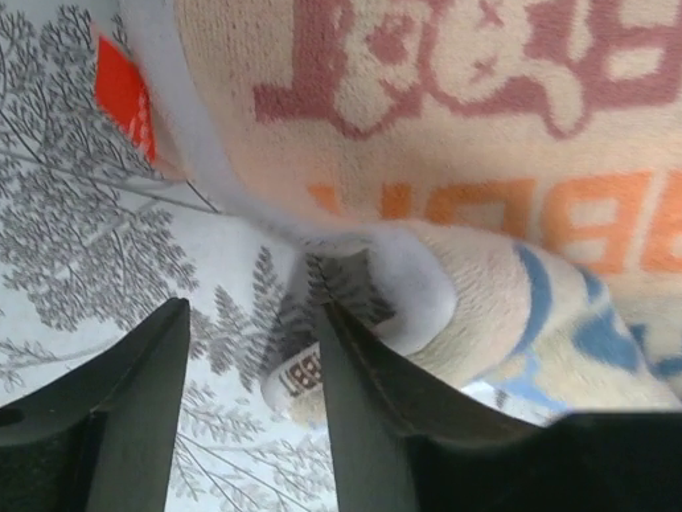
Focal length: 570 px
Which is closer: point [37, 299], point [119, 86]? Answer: Point [119, 86]
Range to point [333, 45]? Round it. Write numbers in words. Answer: Six inches
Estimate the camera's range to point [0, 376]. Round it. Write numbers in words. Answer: Seven inches
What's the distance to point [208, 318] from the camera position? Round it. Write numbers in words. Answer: Eight inches
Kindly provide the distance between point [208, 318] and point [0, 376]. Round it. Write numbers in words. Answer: Three inches
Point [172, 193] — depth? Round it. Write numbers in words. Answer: Seven inches
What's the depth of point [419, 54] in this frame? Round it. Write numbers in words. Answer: Six inches
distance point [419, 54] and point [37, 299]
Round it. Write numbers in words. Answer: Five inches
